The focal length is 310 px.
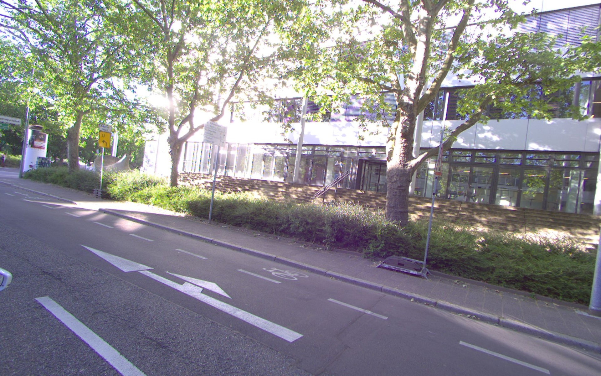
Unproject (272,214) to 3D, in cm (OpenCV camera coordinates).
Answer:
(-100, 59, 1066)

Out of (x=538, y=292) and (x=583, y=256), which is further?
(x=583, y=256)

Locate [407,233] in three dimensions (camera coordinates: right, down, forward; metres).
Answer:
(2.86, 0.97, 8.38)

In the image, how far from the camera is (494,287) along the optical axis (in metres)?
6.75

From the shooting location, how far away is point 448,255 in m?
7.27

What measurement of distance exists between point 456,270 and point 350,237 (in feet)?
8.94

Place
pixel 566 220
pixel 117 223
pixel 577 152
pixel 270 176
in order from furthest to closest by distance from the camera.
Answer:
1. pixel 270 176
2. pixel 577 152
3. pixel 566 220
4. pixel 117 223

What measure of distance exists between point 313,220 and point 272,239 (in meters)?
1.40

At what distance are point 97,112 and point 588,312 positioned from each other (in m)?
27.8

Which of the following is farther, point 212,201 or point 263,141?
point 263,141

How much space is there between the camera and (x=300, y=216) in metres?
9.54

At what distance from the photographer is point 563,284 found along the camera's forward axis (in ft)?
20.8

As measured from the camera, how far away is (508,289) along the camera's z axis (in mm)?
6617

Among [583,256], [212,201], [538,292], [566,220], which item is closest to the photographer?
[538,292]

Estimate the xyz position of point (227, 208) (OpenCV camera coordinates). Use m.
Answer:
(-2.78, 0.43, 11.62)

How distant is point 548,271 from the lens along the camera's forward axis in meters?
6.60

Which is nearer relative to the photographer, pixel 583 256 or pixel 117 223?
pixel 583 256

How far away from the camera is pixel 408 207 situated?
8.75 m

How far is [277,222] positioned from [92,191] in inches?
491

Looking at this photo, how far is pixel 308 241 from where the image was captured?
30.8ft

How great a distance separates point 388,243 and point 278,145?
19638 mm

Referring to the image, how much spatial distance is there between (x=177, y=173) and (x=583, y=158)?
2041 centimetres

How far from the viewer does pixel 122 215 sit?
36.8ft
